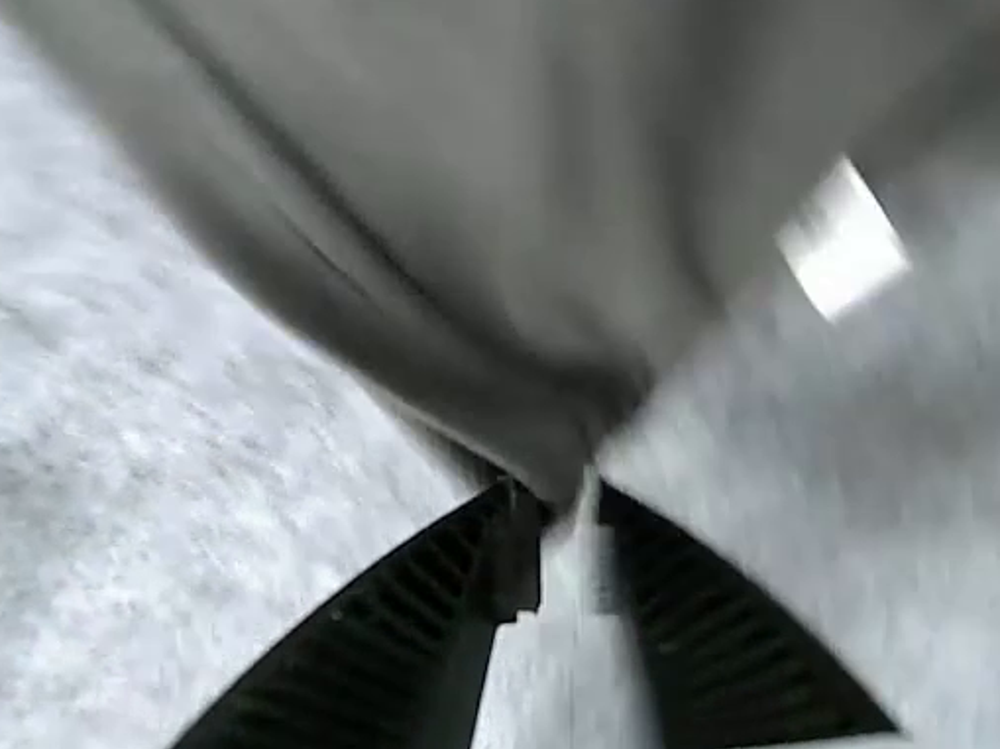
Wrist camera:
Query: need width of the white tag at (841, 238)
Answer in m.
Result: 0.019 m
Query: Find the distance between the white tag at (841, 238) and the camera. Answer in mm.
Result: 160 mm
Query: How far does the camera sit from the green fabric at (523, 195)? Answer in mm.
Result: 154 mm
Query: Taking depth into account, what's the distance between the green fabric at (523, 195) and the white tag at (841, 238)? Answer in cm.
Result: 5.8 cm
